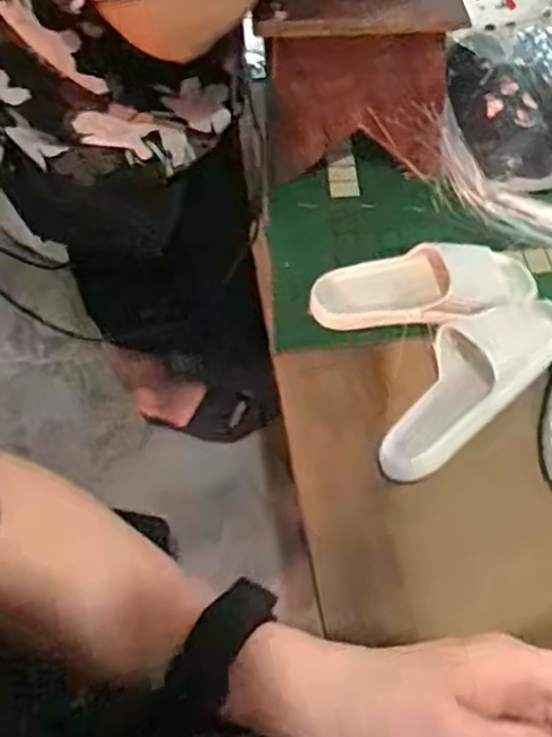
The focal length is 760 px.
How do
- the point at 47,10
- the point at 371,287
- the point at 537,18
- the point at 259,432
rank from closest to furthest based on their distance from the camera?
the point at 47,10, the point at 371,287, the point at 537,18, the point at 259,432

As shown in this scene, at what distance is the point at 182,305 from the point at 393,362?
1.329 ft

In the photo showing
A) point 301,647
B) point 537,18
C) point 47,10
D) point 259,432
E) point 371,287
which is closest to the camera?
point 301,647

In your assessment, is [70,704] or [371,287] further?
[371,287]

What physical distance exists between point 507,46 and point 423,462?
587 mm

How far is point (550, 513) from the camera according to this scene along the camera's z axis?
75.2 cm

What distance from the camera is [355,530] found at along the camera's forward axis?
769 millimetres

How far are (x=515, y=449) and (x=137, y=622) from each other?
0.48 m

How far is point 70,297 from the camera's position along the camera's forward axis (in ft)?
5.08

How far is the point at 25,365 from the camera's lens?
5.320ft

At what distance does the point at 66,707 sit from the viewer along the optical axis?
1.222 ft

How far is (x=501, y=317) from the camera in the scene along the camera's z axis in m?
0.81

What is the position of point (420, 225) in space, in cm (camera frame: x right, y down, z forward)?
(18.1, -17.8, 93.4)

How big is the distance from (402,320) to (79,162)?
15.41 inches

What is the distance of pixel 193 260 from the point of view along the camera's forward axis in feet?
3.55

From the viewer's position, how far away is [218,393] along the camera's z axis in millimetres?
1486

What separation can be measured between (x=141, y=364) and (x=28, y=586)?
91.3 cm

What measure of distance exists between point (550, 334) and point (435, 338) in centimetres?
13.2

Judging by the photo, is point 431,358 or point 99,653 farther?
point 431,358

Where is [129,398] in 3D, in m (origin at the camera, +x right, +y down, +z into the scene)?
(-0.266, 0.046, 1.524)

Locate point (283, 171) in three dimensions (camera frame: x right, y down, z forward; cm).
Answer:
(0.9, -25.9, 98.9)

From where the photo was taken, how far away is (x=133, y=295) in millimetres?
1120

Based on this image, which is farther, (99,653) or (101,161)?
(101,161)
